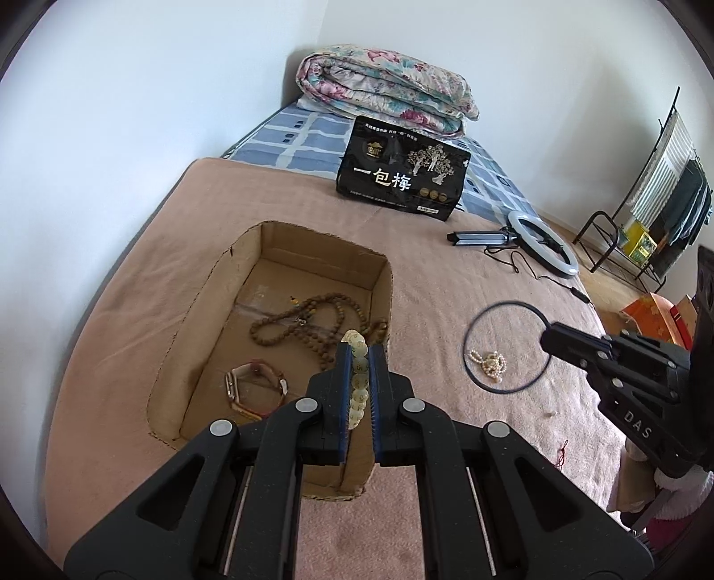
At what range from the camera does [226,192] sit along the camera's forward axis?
1.362 feet

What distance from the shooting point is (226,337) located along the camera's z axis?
0.260 meters

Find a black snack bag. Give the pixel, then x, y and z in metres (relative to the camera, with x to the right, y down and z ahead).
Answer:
[402, 183], at (0.081, -0.179, 0.477)

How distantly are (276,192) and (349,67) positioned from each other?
71.6 cm

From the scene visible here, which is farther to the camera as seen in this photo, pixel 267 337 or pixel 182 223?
pixel 182 223

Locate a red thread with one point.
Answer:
(562, 453)

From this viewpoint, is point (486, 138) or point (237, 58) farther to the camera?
point (486, 138)

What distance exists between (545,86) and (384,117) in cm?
119.3

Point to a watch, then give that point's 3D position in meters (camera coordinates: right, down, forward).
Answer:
(255, 388), at (-0.097, 0.101, 0.233)

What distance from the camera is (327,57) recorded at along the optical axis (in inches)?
29.06

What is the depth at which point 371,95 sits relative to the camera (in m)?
0.882

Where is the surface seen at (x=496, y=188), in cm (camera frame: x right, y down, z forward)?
(49.5, -33.4, 86.1)

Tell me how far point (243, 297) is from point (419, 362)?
0.707 ft

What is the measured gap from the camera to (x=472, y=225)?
0.557 m

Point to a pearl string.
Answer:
[489,364]

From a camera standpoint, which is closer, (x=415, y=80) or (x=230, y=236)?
(x=230, y=236)

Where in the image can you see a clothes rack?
(618, 231)

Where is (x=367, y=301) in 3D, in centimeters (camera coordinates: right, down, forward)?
(1.1, 2.5, 33.7)

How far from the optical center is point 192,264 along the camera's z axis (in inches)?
12.14

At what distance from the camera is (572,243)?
1.617 m

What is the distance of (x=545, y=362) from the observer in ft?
1.144

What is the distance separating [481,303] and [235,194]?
17.28 inches

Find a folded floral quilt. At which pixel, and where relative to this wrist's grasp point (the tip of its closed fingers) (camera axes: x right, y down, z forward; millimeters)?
(384, 94), offset (102, -754, 749)
